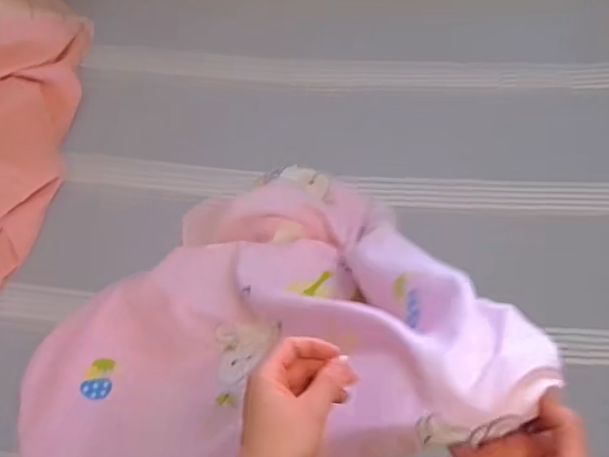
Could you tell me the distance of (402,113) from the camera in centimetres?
130.5

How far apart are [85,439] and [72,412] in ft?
0.134

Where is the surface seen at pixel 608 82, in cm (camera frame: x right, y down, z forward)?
(54.1, -27.3, 109.4)

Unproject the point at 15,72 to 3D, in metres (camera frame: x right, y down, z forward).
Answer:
(-0.522, -0.281, 0.942)

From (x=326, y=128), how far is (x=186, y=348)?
0.694 metres

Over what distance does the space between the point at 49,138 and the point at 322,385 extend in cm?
76.5

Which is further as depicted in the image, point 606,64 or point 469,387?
point 606,64

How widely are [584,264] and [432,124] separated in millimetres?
396

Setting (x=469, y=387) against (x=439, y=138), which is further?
(x=439, y=138)

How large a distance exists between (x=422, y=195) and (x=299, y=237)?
19.84 inches

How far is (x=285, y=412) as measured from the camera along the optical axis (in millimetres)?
416

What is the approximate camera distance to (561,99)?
1.154 metres

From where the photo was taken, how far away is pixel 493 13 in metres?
1.213

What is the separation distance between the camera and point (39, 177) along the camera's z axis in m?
0.967

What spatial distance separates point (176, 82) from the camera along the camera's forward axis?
1242mm

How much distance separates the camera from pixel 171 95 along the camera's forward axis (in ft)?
4.092

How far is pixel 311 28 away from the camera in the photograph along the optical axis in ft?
4.259

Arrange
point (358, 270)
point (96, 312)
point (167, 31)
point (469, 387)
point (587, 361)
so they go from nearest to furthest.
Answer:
point (469, 387), point (358, 270), point (96, 312), point (587, 361), point (167, 31)

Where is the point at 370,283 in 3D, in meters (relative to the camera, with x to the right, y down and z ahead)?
(0.075, 0.062, 0.725)

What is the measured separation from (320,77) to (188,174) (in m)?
0.386

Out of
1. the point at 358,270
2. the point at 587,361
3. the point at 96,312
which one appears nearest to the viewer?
the point at 358,270

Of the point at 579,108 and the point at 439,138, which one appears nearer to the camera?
the point at 579,108

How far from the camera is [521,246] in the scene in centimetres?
121.1
